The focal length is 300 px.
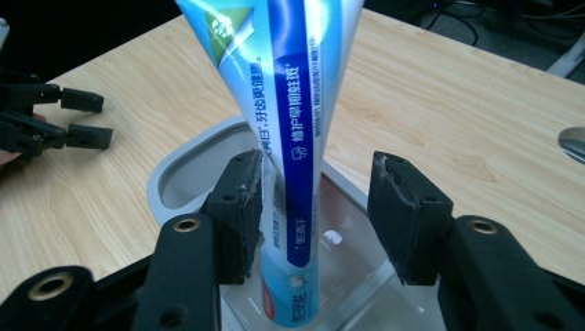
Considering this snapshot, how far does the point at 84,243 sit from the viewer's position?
259 millimetres

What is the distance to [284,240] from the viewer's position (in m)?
0.103

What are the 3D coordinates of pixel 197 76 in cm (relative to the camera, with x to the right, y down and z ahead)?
(-12.1, -11.5, 38.7)

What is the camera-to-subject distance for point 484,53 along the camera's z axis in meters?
0.357

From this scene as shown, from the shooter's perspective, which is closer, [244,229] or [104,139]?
[244,229]

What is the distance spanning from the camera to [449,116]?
305 millimetres

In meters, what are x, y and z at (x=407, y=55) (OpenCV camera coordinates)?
(0.143, -0.135, 0.369)

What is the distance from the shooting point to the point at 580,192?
243 millimetres

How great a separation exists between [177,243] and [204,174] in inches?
4.43

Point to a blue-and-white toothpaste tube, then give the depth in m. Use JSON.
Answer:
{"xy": [289, 123], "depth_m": 0.095}

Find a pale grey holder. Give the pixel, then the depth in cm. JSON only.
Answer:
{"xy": [181, 173], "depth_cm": 16.3}

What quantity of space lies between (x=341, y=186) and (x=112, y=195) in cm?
24.7

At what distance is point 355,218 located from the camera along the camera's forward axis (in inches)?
5.65

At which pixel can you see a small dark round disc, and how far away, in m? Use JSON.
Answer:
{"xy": [573, 141], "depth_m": 0.285}

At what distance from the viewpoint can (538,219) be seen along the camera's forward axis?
0.233 metres

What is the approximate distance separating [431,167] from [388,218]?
0.674 feet

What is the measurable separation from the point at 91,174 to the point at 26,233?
7.3cm

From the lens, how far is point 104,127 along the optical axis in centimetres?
35.0

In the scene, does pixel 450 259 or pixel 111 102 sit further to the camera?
pixel 111 102

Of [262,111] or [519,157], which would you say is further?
[519,157]
